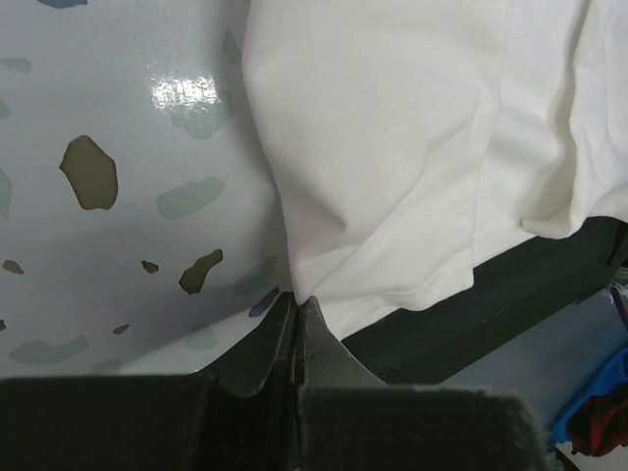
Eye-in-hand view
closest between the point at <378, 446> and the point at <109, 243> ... the point at <378, 446>
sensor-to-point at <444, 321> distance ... 24.0 centimeters
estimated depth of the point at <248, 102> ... 11.1 centimeters
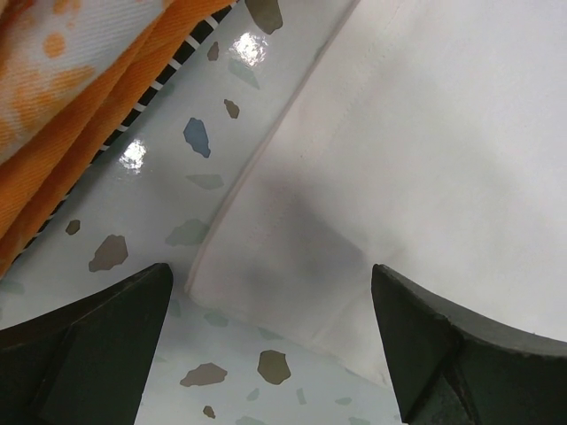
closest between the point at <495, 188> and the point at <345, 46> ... the point at <345, 46>
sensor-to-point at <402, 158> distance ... 15.0 centimeters
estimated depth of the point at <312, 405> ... 17.9 centimeters
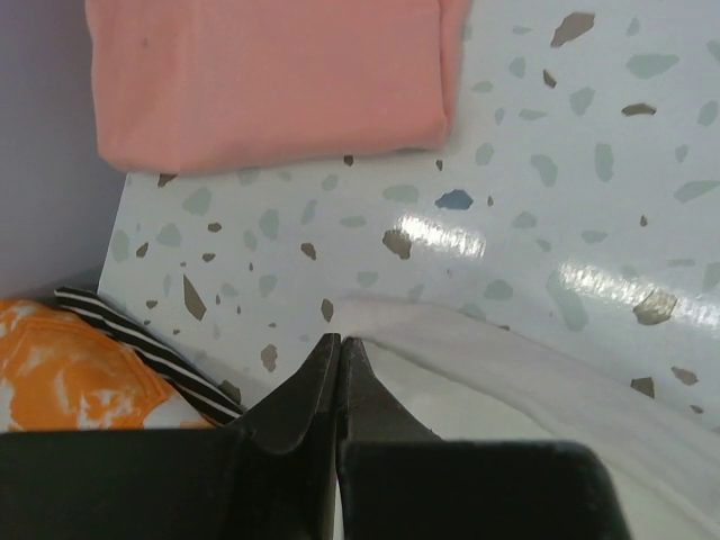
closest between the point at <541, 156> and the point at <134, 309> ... the point at <541, 156>
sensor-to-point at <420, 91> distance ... 21.6 centimeters
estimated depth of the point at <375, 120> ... 22.4 centimeters
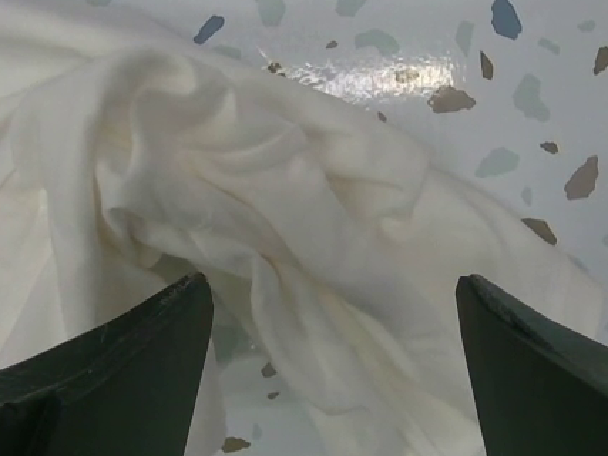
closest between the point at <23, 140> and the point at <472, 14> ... the point at <23, 140>
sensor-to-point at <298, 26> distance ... 24.1 centimeters
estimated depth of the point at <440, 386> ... 24.7 centimeters
